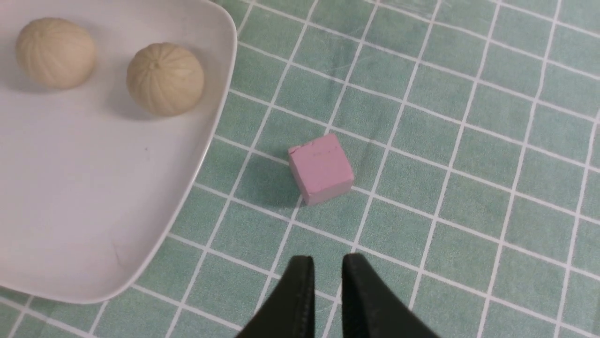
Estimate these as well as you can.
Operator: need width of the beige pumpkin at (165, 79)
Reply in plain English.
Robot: Around 5 centimeters across.
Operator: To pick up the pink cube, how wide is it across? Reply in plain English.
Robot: Somewhere near 4 centimeters.
